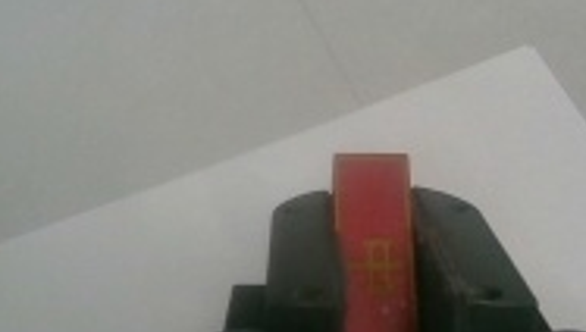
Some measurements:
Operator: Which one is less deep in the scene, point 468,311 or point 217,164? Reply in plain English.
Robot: Pretty sure it's point 468,311.
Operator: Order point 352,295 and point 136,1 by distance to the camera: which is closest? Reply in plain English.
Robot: Point 352,295 sits closer.
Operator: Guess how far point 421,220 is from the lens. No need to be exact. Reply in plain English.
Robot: Somewhere near 10cm.
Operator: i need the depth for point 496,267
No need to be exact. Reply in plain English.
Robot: Point 496,267 sits about 8cm away.
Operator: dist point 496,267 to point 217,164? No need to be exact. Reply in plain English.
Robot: 9cm or so.
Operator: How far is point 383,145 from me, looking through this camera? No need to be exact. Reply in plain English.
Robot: Maybe 16cm.
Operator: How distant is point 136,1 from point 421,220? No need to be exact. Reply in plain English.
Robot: Best guess: 12cm.
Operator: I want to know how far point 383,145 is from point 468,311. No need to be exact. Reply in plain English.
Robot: 9cm or so.
